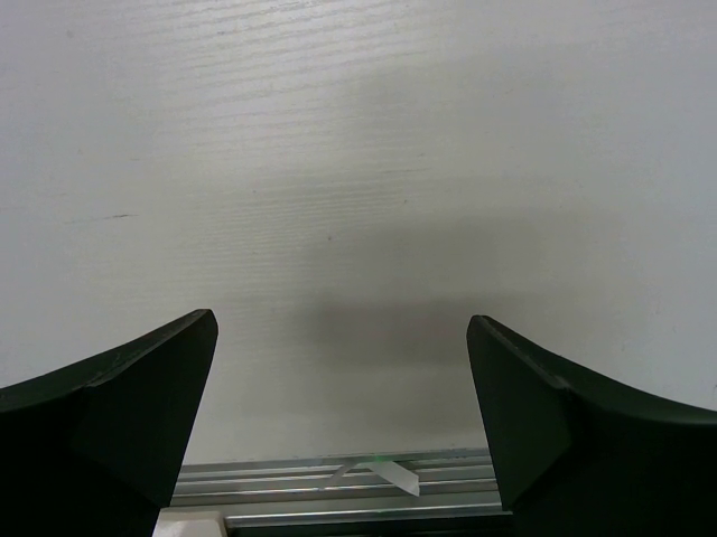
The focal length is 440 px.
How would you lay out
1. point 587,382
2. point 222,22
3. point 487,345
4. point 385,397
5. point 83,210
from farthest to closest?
point 385,397, point 83,210, point 222,22, point 487,345, point 587,382

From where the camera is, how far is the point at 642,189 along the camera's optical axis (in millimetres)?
206

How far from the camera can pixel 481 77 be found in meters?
0.192

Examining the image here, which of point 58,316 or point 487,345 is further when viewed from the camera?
point 58,316

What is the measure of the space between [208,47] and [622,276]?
0.739 feet

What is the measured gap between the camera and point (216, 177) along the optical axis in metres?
0.209

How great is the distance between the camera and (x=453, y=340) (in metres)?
0.234

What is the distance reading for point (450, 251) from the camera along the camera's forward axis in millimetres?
218

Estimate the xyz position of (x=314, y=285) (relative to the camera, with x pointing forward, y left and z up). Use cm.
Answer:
(22.6, 2.3, -0.5)

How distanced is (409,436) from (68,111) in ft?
0.796

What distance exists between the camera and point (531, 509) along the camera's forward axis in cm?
9.5

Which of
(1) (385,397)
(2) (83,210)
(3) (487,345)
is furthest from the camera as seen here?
(1) (385,397)

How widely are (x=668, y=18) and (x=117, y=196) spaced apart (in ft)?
0.852

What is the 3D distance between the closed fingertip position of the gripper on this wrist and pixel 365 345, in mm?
90

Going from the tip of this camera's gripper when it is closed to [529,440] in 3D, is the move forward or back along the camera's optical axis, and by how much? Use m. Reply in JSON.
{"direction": "back", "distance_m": 0.053}

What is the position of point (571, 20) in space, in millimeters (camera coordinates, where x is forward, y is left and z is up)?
(184, -91, 108)

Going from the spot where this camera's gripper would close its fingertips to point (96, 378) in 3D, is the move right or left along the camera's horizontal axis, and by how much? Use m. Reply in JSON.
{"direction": "left", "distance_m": 0.046}

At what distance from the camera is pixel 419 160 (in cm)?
20.4

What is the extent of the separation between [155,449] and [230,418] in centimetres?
15.7

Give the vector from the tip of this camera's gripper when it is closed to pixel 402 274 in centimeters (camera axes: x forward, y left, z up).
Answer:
(7.3, -2.8, 1.7)

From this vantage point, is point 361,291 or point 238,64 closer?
point 238,64

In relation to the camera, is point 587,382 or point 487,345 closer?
point 587,382

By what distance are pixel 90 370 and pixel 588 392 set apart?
0.100 metres

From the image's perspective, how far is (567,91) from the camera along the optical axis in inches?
7.60

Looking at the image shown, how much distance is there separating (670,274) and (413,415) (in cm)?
15.3

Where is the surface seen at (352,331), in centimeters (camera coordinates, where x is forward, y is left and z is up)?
(23.4, 0.3, -3.0)

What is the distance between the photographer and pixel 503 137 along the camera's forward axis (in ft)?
0.656
